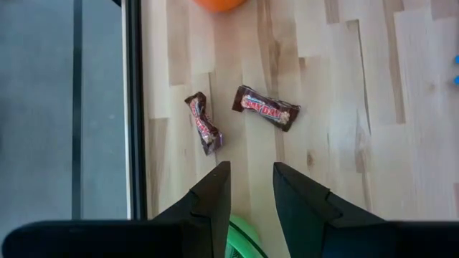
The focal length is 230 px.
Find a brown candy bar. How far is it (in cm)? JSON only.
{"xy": [277, 111], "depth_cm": 33.3}
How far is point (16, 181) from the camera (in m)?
1.65
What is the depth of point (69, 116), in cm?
154.2
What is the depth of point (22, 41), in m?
1.69
